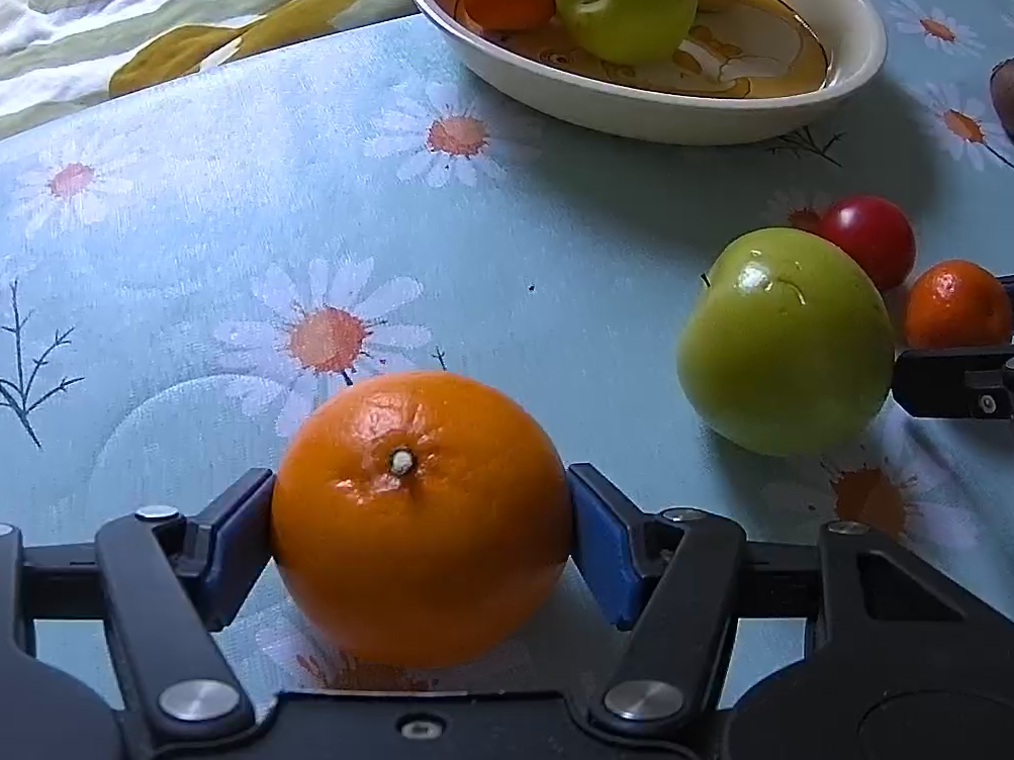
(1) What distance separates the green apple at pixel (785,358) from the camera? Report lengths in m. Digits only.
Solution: 0.147
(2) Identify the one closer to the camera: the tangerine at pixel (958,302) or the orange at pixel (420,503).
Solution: orange
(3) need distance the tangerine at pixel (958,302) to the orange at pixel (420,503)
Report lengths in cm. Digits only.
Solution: 16.0
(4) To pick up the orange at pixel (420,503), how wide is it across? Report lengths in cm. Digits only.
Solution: 5.3
